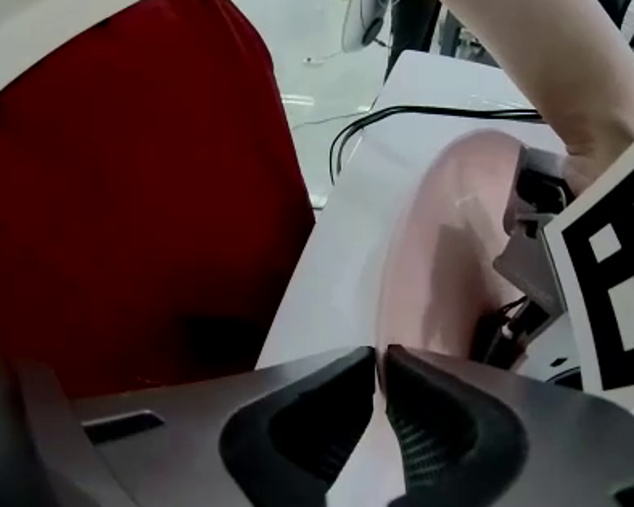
Operator: Please tell me the depth of the spot at (576, 164) as seen from the camera.
Robot: 66 mm
Operator: From the camera, how far is the spot at (383, 187)?
Robot: 198 mm
Operator: Is the spot at (467, 74) at less than 100 mm from the camera? Answer yes or no.
Robot: no
Operator: Determine whether the spot at (409, 116) is positioned farther from the camera than the spot at (330, 285). Answer yes or no.
Robot: yes
